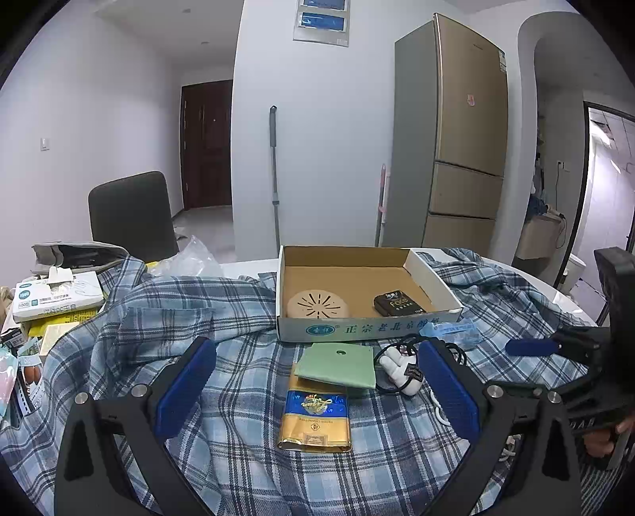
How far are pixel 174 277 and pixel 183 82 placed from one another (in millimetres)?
4280

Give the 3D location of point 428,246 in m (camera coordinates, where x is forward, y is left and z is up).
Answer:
(1.123, -0.556, 0.108)

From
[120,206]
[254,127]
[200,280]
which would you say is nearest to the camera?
[200,280]

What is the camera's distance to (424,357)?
3.94 inches

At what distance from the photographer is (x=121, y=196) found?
657mm

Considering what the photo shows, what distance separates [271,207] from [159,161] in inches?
94.35

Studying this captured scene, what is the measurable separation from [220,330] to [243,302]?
0.055m

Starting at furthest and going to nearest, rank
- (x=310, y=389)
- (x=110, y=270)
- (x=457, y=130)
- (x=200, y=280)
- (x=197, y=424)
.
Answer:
(x=457, y=130) → (x=110, y=270) → (x=200, y=280) → (x=310, y=389) → (x=197, y=424)

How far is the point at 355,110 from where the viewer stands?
119.2 cm

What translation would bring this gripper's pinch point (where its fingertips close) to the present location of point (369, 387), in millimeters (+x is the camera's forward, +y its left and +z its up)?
(51, -44, -64)

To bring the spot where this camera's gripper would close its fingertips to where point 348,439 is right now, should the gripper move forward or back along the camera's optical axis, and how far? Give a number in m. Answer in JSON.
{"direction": "forward", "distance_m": 0.027}

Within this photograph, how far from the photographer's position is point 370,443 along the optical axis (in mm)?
166

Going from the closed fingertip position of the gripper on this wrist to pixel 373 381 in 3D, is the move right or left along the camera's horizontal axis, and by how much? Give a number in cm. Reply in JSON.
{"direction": "right", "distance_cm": 4.8}

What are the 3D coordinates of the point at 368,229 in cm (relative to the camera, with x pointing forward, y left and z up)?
(155.7, -33.2, 25.3)

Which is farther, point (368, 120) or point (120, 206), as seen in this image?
point (368, 120)

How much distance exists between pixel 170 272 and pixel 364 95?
1420 millimetres

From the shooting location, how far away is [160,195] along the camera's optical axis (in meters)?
0.796

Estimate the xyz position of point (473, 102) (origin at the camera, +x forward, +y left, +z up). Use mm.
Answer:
(785, -752, 795)

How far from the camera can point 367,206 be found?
4.879 feet

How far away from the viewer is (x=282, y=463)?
0.460 feet

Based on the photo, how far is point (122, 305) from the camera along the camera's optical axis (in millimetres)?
192

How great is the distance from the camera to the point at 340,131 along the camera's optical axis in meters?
1.240

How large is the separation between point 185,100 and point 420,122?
12.282ft

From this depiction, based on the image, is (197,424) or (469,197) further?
(469,197)

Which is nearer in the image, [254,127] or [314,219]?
[254,127]

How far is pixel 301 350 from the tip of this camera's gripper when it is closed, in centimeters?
15.0

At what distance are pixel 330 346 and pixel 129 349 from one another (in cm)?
21.5
